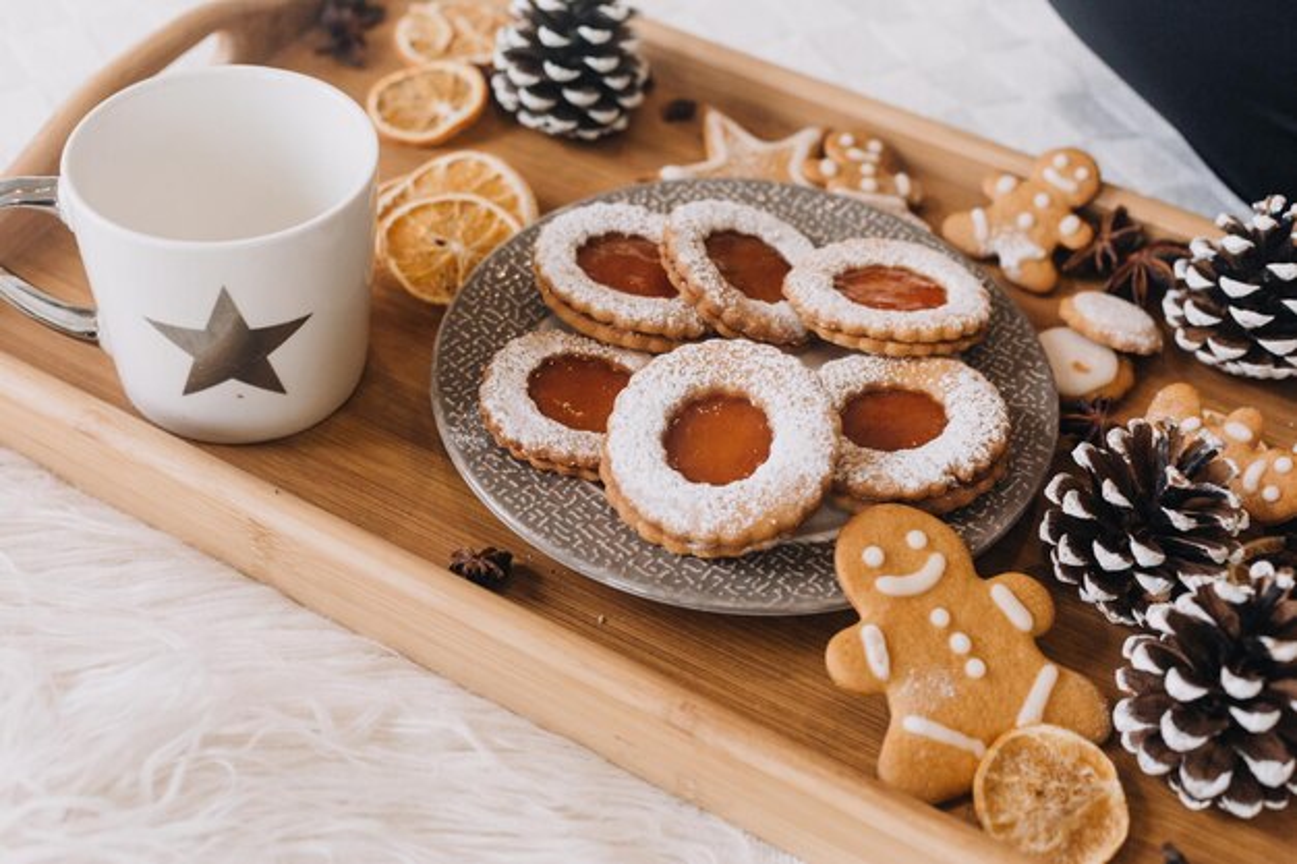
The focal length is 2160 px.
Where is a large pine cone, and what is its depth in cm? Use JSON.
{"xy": [1142, 519], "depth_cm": 58.2}
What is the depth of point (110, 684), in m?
0.594
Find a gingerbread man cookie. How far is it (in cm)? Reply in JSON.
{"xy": [947, 651], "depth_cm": 56.4}
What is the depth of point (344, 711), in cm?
59.8
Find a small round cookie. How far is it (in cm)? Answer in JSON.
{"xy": [719, 448], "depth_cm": 59.0}
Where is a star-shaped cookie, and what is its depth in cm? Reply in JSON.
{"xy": [746, 154], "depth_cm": 73.1}
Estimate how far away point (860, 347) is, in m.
0.622
